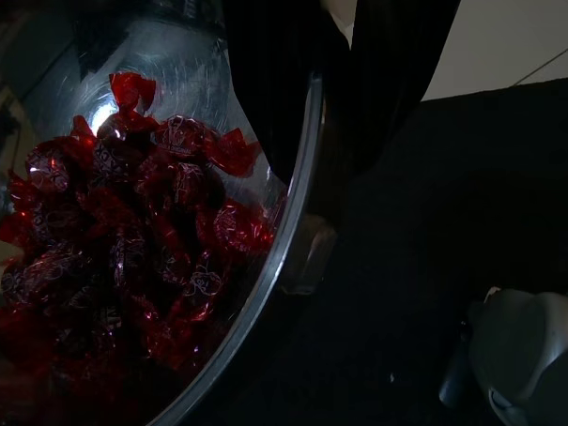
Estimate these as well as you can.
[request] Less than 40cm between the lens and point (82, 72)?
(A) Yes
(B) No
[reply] (A)
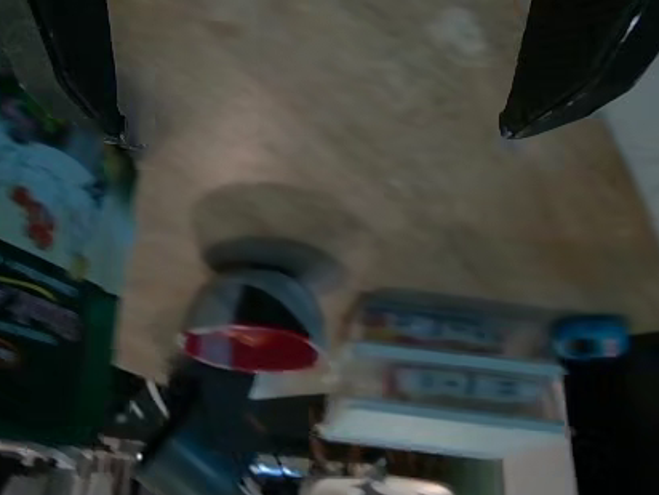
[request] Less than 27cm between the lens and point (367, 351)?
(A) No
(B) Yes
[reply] (A)
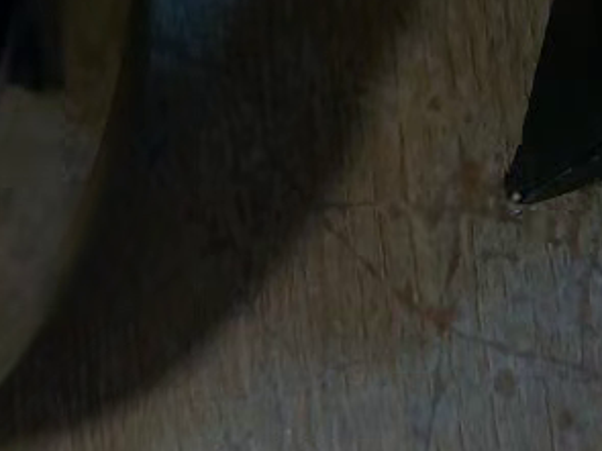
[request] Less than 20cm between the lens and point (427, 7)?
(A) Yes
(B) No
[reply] (A)
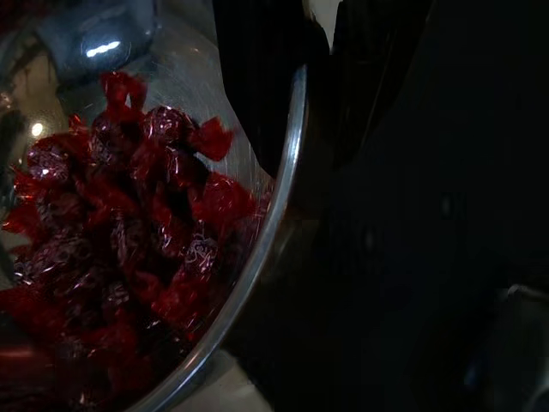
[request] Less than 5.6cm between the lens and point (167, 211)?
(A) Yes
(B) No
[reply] (B)
